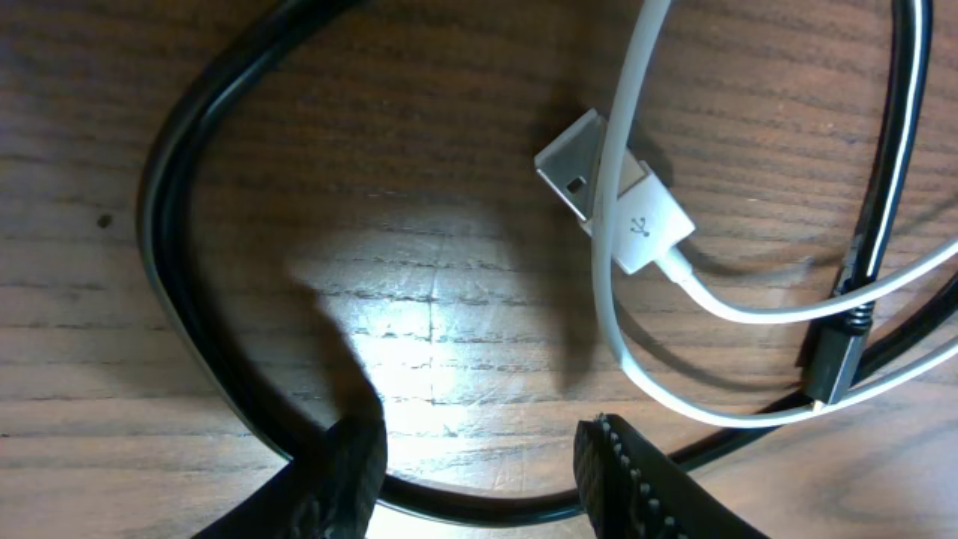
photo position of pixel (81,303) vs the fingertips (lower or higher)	higher
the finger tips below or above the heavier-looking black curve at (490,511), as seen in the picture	above
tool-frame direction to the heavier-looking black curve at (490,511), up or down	down
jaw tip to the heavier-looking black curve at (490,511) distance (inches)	1.4
